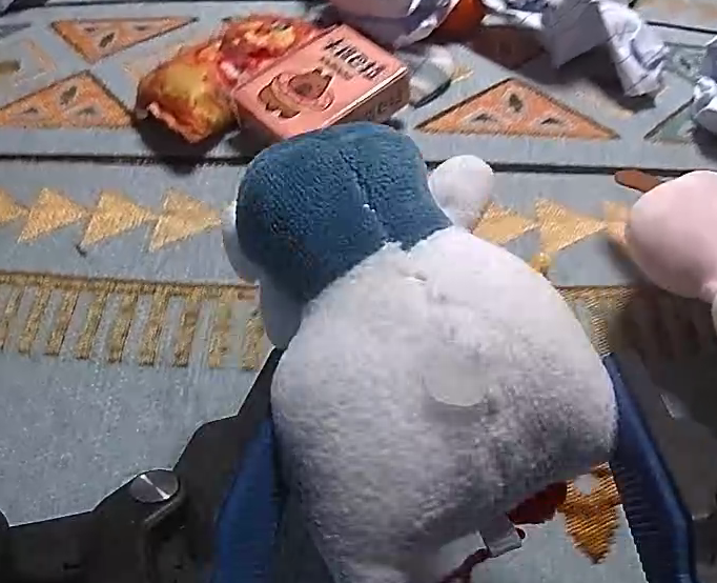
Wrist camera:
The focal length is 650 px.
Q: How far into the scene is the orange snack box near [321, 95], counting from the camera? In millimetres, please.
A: 226 millimetres
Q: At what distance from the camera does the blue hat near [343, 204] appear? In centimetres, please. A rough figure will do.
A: 10 centimetres
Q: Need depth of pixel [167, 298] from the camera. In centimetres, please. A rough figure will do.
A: 20 centimetres
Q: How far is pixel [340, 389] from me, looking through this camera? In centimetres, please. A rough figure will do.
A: 9 centimetres
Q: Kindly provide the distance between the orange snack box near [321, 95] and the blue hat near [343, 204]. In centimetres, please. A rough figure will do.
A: 14 centimetres
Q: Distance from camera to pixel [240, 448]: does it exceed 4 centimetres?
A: Yes
